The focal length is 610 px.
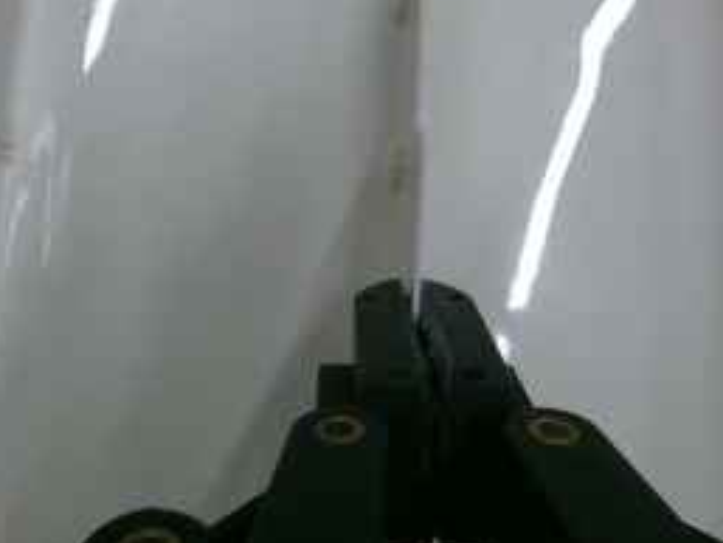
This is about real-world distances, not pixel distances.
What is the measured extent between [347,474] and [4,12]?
173mm

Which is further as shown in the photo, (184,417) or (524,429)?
(184,417)

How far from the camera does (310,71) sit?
187 millimetres

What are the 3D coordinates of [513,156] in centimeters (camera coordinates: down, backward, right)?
(-3.6, -19.1, 4.7)

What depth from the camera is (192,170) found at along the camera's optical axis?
0.588 feet

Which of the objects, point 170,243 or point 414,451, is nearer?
point 414,451

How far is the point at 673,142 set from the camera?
0.645 ft

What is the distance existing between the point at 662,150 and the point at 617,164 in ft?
0.053

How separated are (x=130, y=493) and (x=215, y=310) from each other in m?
0.055

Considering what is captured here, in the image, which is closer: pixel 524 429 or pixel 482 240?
pixel 524 429

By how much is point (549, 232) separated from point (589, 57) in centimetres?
6.0

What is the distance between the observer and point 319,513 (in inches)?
2.33

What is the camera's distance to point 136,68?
0.597 feet

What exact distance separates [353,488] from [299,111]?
142 millimetres

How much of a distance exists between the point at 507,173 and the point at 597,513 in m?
0.142

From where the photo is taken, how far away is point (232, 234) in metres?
0.177

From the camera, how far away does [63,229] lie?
0.173 m

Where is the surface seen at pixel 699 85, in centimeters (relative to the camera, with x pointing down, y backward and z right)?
(-6.0, -20.1, 11.0)

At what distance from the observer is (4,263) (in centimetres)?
16.9

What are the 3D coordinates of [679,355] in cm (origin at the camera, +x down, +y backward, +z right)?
(2.6, -18.6, 9.7)

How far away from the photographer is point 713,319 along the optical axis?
7.42 inches
